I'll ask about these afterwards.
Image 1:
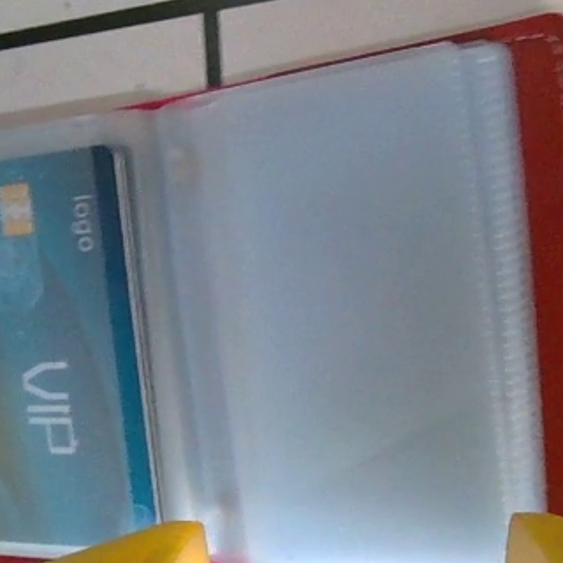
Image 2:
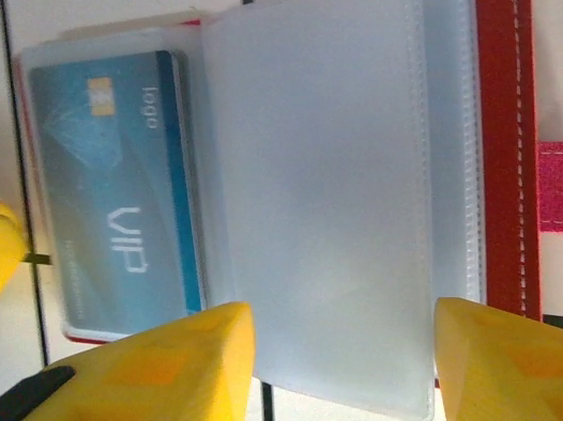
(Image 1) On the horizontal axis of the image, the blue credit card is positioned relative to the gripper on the left.
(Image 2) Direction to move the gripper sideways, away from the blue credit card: right.
